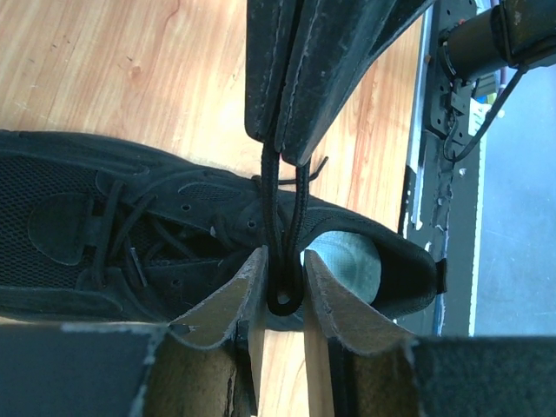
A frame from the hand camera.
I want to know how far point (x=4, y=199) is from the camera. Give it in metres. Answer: 0.15m
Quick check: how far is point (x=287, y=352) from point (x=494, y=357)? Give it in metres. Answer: 0.27m
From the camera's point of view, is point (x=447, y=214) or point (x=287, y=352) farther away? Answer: Point (x=447, y=214)
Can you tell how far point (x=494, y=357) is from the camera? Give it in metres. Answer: 0.03m
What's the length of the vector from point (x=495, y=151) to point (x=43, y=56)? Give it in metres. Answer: 0.48m
